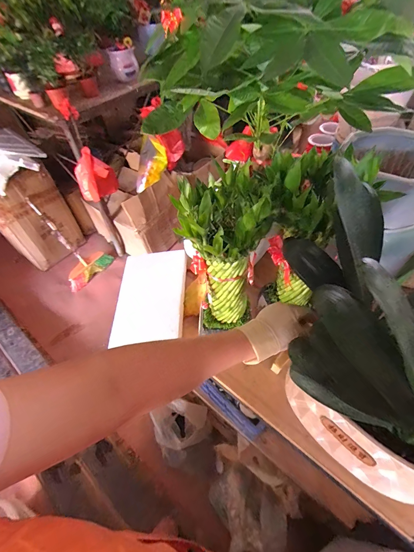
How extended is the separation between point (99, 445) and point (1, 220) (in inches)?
60.57

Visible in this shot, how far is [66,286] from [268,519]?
1775 mm

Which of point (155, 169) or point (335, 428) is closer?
point (335, 428)

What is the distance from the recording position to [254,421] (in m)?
0.80

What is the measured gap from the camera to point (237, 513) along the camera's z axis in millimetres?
1014

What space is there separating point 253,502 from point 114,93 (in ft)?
6.13

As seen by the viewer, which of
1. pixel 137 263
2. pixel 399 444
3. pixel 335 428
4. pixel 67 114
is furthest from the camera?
pixel 67 114

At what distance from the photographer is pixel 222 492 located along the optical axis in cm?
107.0

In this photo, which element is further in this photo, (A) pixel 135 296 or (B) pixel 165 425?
(B) pixel 165 425

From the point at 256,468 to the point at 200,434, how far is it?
307mm

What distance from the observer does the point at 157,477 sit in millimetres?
1249

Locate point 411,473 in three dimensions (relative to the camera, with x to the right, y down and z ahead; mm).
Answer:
(287, 276, 399)

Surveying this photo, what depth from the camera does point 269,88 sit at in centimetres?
47.3

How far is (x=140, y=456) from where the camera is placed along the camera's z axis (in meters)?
1.29

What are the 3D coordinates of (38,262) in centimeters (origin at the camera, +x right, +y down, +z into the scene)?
(-125.4, -10.2, 211.4)

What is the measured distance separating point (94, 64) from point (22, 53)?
32.3cm

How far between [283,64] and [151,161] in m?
1.37

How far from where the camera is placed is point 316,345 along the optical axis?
0.42 meters

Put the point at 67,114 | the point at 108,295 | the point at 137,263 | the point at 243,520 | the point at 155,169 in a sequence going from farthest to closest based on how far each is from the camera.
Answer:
the point at 108,295 → the point at 155,169 → the point at 67,114 → the point at 243,520 → the point at 137,263

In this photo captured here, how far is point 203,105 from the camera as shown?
0.58 m

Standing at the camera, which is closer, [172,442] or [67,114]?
[172,442]

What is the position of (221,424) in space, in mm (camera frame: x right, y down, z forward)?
(63, 641, 1232)

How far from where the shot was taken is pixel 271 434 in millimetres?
893
